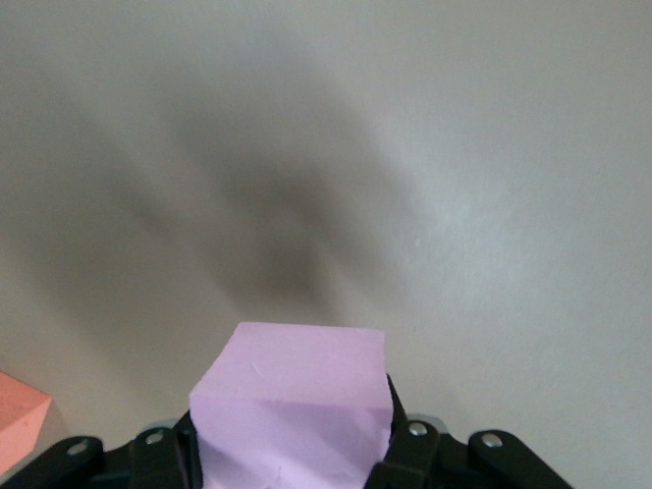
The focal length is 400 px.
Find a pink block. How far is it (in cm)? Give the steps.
Position in the image: (290, 408)
Endpoints: (189, 405), (392, 405)
Span in pixels = 392 - 189 = 203 px
True span ≈ 6.1 cm
Distance from the camera = focal length * true span / span in pixels = 400 * 6.1 / 203 = 12.0 cm
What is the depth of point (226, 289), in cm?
29.8
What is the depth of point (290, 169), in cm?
27.8
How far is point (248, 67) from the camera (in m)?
0.270
